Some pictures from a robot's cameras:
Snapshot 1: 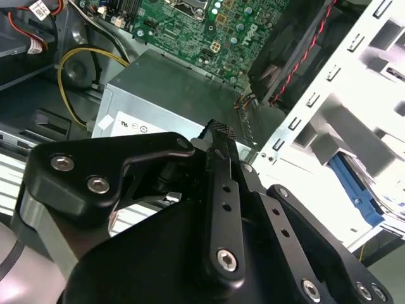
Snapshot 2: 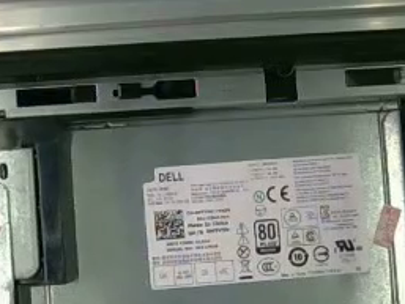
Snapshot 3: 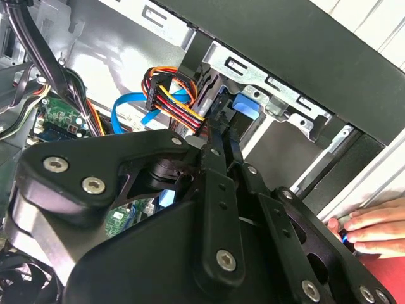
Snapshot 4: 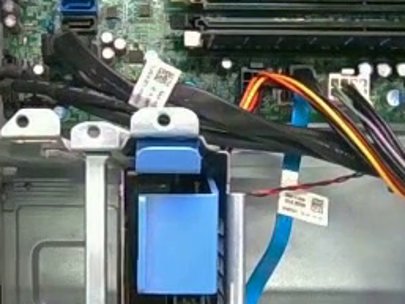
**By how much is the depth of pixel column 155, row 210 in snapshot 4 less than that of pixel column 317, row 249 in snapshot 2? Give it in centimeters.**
6.0 cm.

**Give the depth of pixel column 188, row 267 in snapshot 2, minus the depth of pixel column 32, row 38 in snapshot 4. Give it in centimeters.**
-8.2 cm.

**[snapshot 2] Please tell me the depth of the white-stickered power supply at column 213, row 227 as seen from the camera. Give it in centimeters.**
21.9 cm.

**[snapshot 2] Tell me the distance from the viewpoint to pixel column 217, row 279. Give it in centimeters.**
21.6 cm.

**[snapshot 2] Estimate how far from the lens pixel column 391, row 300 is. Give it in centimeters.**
22.1 cm.

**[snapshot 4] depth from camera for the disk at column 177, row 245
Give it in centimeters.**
16.1 cm.

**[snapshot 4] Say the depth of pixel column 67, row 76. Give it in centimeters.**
26.5 cm.

